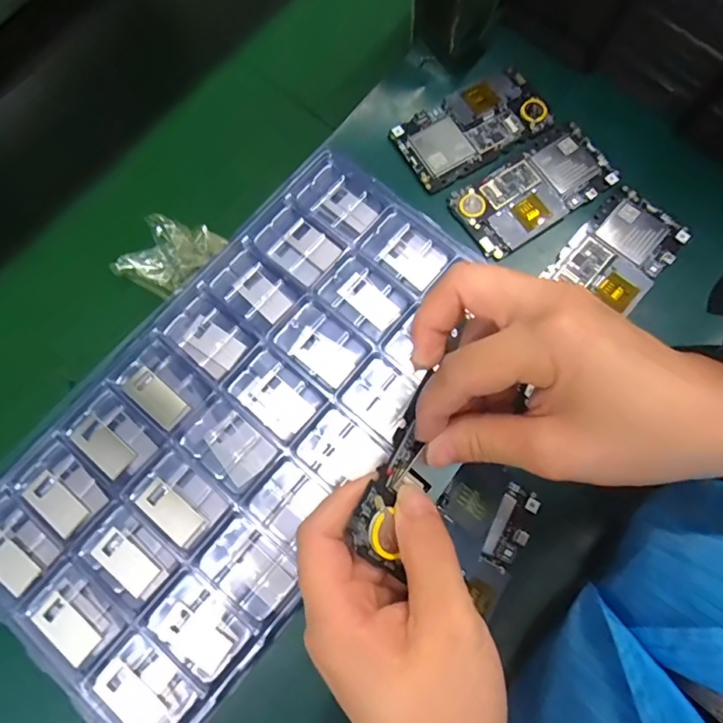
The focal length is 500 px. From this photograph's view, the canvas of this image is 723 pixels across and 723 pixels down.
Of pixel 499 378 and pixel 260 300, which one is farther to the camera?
pixel 260 300

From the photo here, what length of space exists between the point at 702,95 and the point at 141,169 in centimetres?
60.1

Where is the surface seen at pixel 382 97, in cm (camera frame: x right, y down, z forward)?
(1.7, -21.8, 41.3)

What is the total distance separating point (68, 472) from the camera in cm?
34.1

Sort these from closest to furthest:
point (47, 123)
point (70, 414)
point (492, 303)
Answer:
point (492, 303) → point (70, 414) → point (47, 123)

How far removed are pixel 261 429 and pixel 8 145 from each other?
537 millimetres

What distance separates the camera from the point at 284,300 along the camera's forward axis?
14.38 inches

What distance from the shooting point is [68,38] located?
0.58 m

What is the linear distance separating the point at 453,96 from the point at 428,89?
0.072 ft

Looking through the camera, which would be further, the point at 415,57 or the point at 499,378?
the point at 415,57

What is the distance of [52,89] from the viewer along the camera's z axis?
1.965ft

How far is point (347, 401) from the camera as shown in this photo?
345 mm

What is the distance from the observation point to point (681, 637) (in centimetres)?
20.5

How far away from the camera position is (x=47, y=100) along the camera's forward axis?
0.60 metres

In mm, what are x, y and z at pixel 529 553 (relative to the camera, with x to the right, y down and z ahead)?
(112, 128, 331)

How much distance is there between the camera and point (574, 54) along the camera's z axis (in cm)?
41.8

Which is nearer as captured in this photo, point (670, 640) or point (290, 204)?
point (670, 640)

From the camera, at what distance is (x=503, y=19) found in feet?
1.43

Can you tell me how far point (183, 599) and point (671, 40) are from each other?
0.51 m

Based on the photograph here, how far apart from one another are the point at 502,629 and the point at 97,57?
0.73 m

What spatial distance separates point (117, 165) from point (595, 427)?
2.225 feet

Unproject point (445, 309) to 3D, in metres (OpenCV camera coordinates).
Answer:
(0.034, -0.021, 0.204)

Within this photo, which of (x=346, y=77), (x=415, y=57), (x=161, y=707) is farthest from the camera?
(x=346, y=77)
